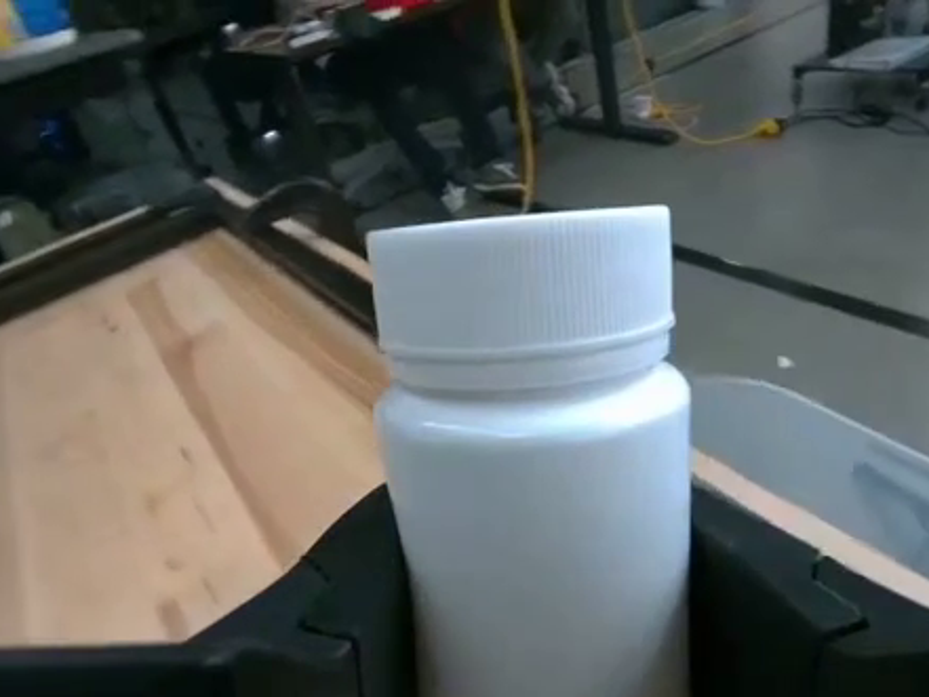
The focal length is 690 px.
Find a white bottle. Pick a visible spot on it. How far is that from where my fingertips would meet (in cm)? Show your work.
Where the fingertips would meet: at (553, 498), depth ~ 10.9 cm
White bottle: at (531, 411), depth ~ 7.4 cm
Ahead = object depth - fingertip depth = 7.4 - 10.9 = -3.5 cm
Right of the fingertips ~ -0.6 cm
Down from the fingertips ~ -1.5 cm
Distance = sqrt(ahead**2 + right**2 + down**2) = sqrt((-3.5)**2 + (-0.6)**2 + (-1.5)**2) = 3.9 cm
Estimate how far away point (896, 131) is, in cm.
237.7
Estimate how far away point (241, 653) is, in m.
0.039
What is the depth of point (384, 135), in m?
3.120
